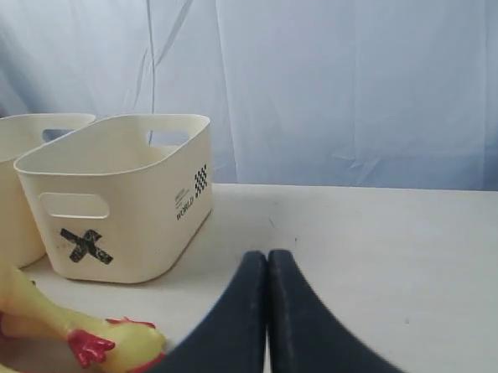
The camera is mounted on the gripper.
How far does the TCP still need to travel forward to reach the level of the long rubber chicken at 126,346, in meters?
0.167 m
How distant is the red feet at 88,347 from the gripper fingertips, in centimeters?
26.2 cm
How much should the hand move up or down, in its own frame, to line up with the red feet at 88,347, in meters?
0.166 m down
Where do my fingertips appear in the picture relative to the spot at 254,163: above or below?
below
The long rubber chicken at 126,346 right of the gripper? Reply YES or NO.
NO
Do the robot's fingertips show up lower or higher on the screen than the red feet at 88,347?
higher
